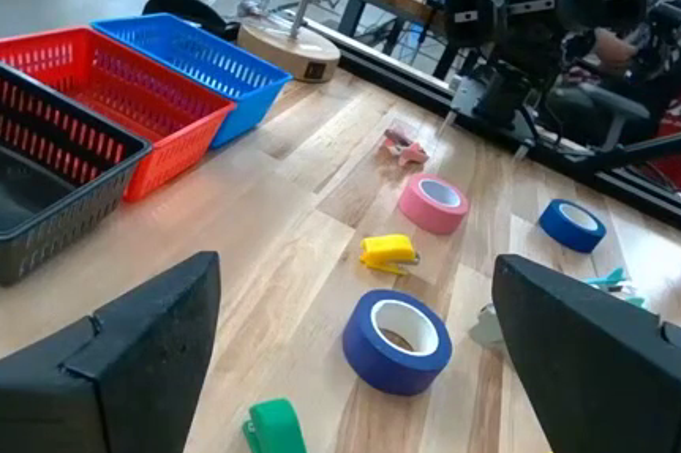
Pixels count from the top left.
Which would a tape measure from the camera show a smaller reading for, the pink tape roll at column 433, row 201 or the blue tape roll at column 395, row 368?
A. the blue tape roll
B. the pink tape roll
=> A. the blue tape roll
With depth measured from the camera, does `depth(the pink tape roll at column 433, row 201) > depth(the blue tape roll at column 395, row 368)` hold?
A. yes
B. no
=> A. yes
